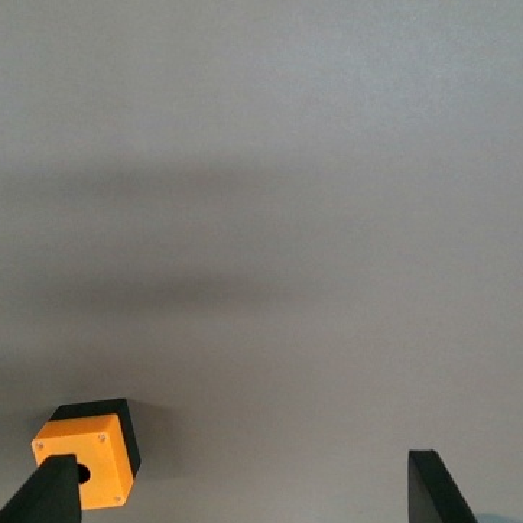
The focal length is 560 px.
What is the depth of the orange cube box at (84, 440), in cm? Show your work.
Actual size ≈ 9.9 cm
Opposite edges: (79, 403), (93, 509)
Apparent size = √((93 - 79)² + (509 - 403)²) = 107 px
Distance = focal length × actual size / apparent size = 560 × 9.9 / 107 = 51.8 cm
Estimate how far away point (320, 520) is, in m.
0.59
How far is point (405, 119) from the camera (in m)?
0.48
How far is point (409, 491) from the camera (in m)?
0.16
